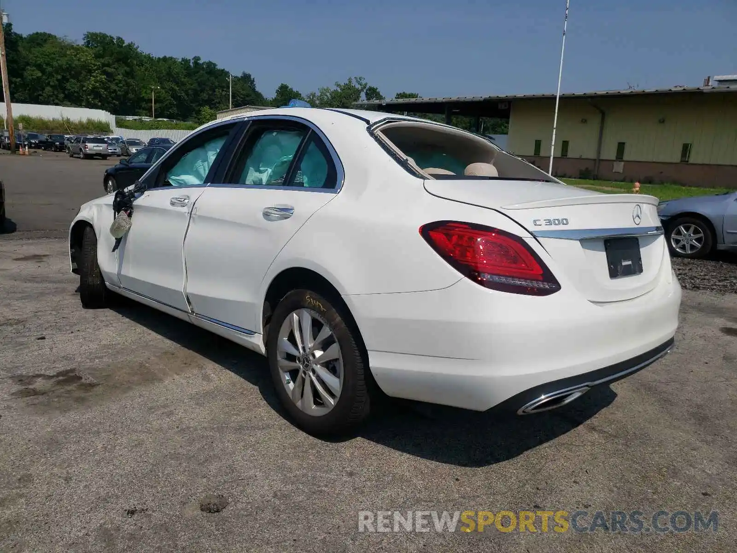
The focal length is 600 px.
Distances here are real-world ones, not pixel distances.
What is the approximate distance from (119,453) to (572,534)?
6.80 feet

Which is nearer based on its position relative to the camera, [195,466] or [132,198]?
[195,466]

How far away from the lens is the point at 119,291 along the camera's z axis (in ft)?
15.6

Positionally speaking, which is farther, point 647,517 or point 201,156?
point 201,156

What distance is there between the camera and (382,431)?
126 inches

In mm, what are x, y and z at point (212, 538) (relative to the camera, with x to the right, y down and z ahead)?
(-597, 1000, 2289)

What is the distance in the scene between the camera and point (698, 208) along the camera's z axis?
8898 millimetres

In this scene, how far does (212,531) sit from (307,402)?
0.85 meters

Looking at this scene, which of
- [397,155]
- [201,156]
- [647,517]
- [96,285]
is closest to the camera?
[647,517]

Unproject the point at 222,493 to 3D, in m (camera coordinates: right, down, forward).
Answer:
(-0.63, 0.93, 2.58)

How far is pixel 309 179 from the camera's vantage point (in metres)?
3.23

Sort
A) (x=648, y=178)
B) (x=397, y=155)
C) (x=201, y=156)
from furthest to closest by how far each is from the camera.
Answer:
(x=648, y=178) → (x=201, y=156) → (x=397, y=155)

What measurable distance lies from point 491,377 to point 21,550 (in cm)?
186

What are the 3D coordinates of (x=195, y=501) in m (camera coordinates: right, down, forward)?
(-0.73, 0.94, 2.52)

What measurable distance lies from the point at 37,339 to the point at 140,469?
7.48 feet

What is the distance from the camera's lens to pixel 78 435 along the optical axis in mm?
3047

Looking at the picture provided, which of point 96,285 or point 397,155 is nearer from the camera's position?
point 397,155

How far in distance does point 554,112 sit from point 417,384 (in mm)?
33903

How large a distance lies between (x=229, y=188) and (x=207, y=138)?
29.4 inches

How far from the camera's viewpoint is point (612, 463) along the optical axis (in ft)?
9.67

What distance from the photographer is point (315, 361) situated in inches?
116

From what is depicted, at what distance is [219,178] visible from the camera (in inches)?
149

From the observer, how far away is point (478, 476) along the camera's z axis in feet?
9.14
